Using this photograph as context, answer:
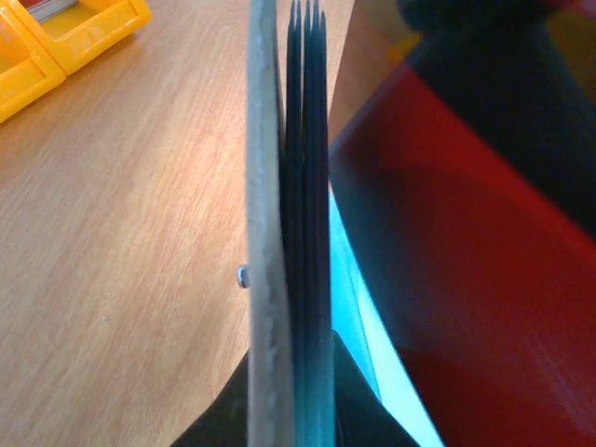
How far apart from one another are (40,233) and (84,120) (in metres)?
0.12

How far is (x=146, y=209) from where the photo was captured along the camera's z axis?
0.33 meters

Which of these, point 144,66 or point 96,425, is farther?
point 144,66

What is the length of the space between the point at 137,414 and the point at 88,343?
0.07m

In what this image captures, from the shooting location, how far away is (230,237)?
327 millimetres

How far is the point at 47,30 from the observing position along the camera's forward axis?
39.7 centimetres

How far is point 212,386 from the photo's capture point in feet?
0.89

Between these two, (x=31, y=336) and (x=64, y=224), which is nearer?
(x=31, y=336)

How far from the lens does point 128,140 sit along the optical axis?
1.161 feet

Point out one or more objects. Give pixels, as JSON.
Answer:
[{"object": "red card", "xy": [466, 279]}, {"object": "teal card", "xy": [352, 290]}, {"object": "cream cover", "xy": [264, 233]}]

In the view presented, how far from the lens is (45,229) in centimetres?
30.2

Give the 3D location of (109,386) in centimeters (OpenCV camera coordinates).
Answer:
(-13.4, 11.9, 26.0)

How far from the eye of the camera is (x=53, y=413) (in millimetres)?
247

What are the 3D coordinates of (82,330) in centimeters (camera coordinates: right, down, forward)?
(-16.1, 8.3, 27.3)

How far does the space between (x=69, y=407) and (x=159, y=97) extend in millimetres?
293

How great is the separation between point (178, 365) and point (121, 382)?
0.04m

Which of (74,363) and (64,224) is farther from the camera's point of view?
(64,224)

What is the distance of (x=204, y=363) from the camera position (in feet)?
0.91
